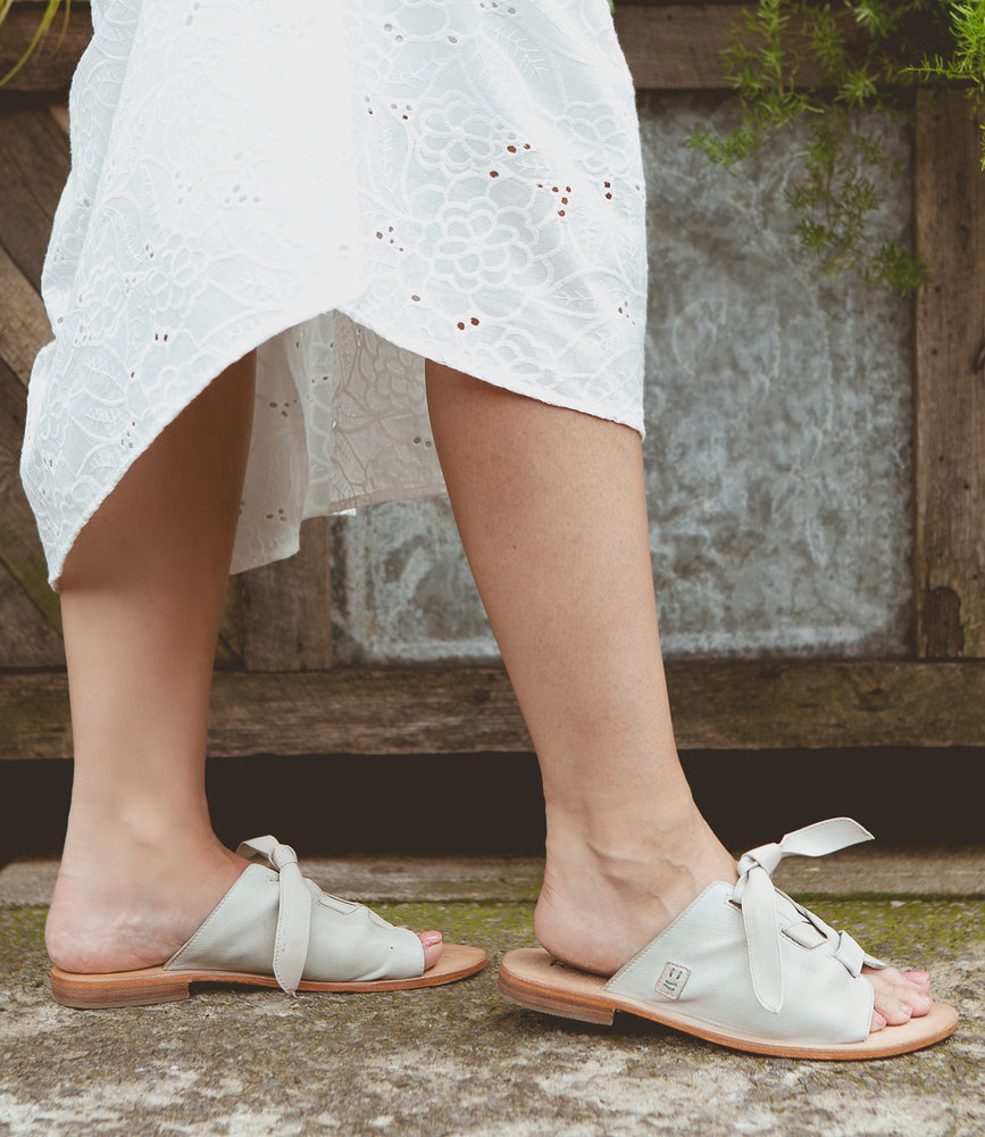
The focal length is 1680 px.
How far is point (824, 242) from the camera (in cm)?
124.8
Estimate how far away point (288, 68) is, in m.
0.748
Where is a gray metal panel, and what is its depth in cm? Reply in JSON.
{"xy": [717, 439], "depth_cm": 129.9}
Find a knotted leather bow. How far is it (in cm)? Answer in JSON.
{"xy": [765, 904], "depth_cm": 78.3}
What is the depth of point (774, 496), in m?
1.300
